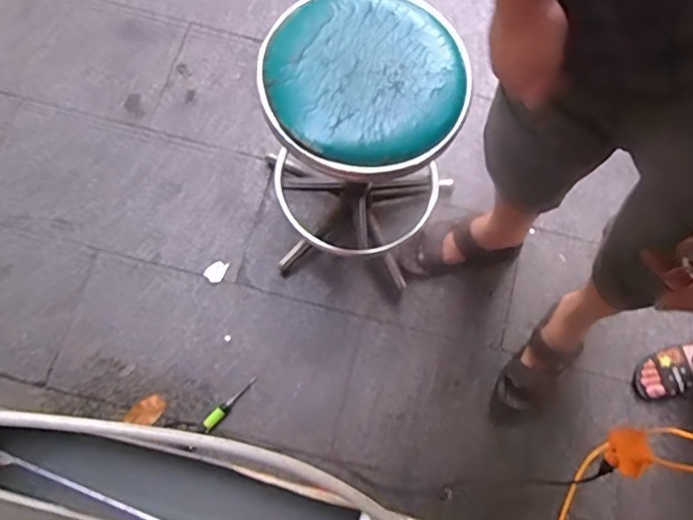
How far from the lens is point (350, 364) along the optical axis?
50.46 inches

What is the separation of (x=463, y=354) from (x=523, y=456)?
251mm

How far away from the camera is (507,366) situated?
1.260 metres

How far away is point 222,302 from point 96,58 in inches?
30.59

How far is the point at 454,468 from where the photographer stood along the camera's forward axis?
1.196 metres

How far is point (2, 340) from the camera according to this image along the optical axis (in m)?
1.335

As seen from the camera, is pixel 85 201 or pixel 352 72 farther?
pixel 85 201

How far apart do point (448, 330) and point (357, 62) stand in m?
0.678

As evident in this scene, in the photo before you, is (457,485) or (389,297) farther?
(389,297)

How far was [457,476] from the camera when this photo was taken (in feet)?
3.906

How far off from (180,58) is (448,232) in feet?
2.854

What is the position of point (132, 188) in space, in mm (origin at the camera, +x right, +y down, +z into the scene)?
(-521, -174, 1440)

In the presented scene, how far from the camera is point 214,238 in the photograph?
1.389m

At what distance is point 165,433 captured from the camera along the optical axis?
1.060ft

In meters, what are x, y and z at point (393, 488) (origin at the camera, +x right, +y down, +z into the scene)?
(0.100, 0.481, 1.192)

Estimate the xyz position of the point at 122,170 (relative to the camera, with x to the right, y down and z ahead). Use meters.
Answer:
(-0.551, -0.221, 1.458)

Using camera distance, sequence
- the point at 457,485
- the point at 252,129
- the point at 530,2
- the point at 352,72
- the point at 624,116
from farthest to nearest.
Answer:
1. the point at 252,129
2. the point at 457,485
3. the point at 352,72
4. the point at 624,116
5. the point at 530,2

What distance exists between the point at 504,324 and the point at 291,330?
0.491m

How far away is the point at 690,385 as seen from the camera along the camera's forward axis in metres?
1.181

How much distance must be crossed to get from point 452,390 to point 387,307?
23.7 centimetres

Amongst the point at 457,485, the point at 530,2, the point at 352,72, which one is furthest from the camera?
the point at 457,485

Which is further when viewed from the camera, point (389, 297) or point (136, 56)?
point (136, 56)

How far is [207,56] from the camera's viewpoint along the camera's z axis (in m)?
1.561
